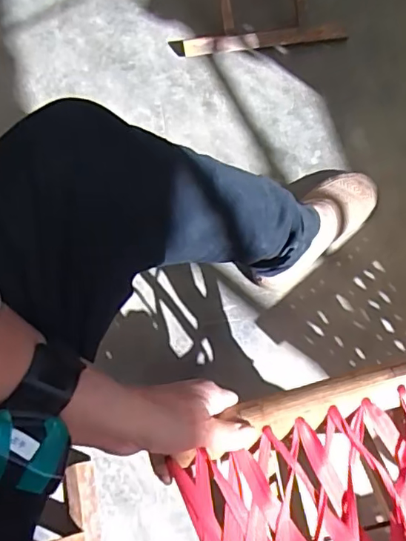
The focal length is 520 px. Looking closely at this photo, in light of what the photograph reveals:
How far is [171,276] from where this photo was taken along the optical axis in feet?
2.673

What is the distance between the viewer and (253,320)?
774mm

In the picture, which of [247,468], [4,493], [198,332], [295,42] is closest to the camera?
[4,493]

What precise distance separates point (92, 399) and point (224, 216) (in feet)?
0.791

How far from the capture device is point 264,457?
17.78 inches

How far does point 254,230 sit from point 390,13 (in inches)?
24.53

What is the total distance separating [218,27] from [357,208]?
1.528 feet

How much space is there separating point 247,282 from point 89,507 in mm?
354

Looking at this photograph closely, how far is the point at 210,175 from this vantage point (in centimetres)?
52.8

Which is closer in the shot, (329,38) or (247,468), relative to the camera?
(247,468)

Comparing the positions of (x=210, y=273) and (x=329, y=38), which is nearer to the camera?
(x=210, y=273)

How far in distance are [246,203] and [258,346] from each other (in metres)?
0.256

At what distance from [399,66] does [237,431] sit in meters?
0.748

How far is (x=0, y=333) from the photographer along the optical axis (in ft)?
1.192

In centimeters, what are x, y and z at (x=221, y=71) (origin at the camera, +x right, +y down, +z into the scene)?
(3.6, -36.7, 94.4)

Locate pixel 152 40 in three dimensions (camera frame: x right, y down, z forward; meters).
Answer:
(-0.092, -0.434, 0.977)

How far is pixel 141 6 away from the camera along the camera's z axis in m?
1.003

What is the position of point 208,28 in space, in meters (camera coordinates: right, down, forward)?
(0.012, -0.469, 0.991)

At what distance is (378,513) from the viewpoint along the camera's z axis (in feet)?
2.163

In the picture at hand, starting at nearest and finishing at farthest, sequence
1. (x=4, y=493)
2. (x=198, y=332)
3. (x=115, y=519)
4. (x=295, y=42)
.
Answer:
(x=4, y=493) → (x=115, y=519) → (x=198, y=332) → (x=295, y=42)

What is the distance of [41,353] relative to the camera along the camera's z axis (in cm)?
38.0

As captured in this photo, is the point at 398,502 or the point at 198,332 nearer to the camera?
the point at 398,502

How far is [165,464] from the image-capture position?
0.449 meters
